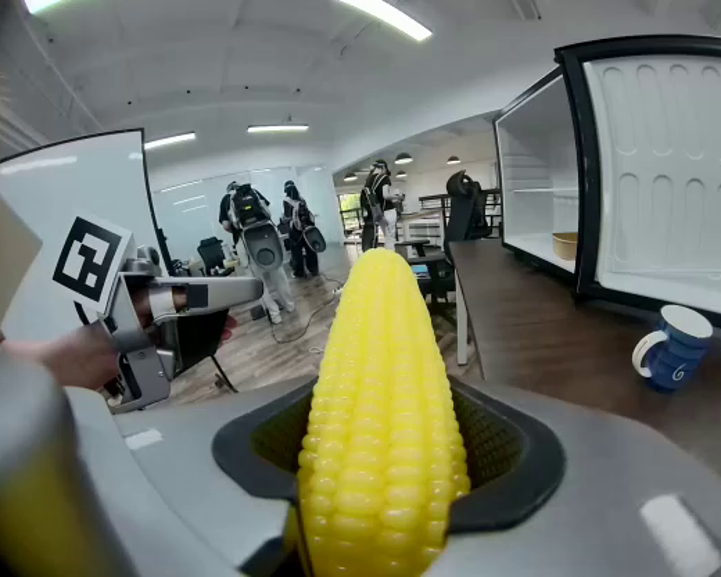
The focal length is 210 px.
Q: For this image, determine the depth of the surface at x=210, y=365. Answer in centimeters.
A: about 174.5cm
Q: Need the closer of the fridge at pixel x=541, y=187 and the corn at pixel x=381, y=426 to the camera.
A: the corn
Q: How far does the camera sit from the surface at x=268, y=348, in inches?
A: about 75.2in
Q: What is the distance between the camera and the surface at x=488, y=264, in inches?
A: about 23.6in
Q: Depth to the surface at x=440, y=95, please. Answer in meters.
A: about 2.401m
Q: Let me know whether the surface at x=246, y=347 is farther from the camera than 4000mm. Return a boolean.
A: false
